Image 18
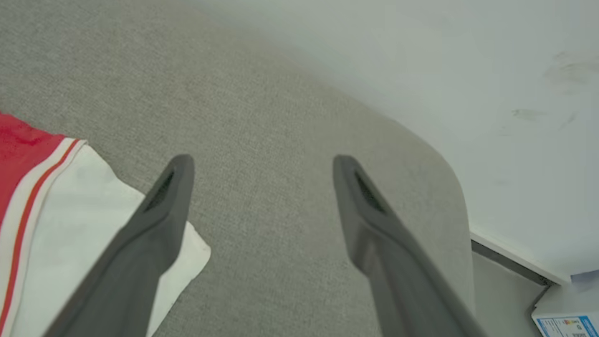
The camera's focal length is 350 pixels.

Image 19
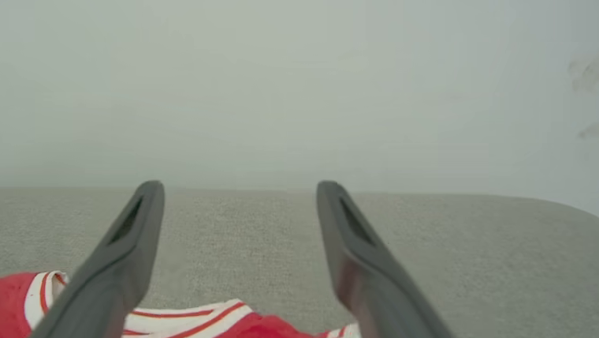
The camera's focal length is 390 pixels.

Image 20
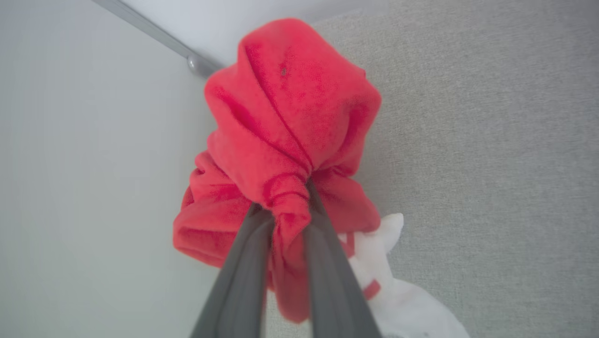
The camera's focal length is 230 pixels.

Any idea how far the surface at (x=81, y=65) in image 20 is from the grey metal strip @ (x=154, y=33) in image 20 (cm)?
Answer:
~16.7 centimeters
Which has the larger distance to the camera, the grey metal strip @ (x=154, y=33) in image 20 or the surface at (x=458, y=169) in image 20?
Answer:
The grey metal strip @ (x=154, y=33) in image 20
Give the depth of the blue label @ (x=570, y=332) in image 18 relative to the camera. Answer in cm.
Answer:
~91.1 centimeters
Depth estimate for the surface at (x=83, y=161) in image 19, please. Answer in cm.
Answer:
~58.3 centimeters
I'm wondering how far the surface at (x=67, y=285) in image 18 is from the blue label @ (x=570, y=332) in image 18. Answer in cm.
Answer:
~111.0 centimeters
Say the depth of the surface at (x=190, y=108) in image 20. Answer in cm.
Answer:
~51.0 centimeters
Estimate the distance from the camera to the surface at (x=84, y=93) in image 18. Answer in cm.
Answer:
~25.2 centimeters
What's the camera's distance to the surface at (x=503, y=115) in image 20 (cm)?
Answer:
~21.6 centimeters
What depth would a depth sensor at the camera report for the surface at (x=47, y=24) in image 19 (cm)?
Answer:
~49.7 centimeters
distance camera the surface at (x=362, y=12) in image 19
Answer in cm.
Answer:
~52.2 centimeters
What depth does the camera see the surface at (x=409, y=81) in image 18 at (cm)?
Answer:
~54.8 centimeters
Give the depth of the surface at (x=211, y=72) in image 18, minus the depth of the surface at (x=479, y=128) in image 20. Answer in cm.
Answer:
10.9 centimeters
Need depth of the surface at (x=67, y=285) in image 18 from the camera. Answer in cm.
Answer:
~19.6 centimeters
